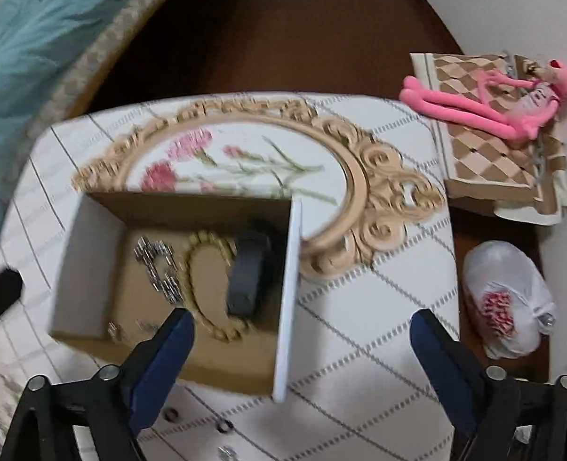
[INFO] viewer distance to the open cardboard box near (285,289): 15 centimeters.
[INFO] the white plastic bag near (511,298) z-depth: 44 centimeters.
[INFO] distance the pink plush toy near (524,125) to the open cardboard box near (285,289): 59 centimeters.
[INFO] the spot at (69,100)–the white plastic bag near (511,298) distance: 96 centimeters.
